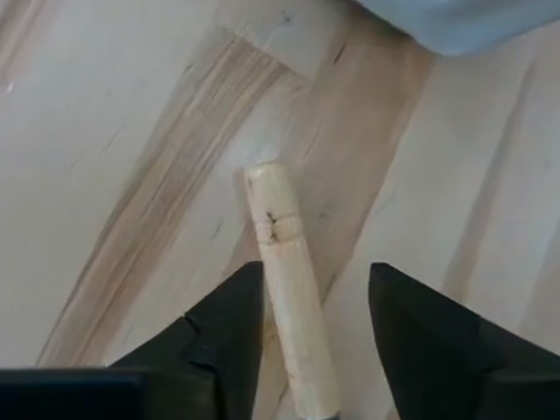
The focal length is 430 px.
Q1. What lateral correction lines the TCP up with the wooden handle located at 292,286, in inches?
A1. Left: 0.2 inches

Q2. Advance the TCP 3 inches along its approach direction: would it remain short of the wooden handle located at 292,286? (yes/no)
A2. No

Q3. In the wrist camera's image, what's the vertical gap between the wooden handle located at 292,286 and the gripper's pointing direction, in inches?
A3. Down: 0.9 inches

